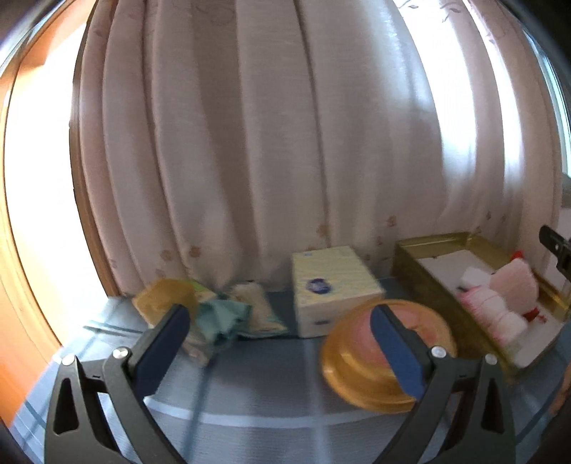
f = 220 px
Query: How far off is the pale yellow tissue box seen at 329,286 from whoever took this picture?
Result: 22.3cm
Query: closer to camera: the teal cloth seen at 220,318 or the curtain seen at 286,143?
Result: the teal cloth
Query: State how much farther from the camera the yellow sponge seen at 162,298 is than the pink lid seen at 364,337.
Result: 5.9cm
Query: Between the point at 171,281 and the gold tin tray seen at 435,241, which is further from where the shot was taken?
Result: the gold tin tray seen at 435,241
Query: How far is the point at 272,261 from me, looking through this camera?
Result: 31.7cm
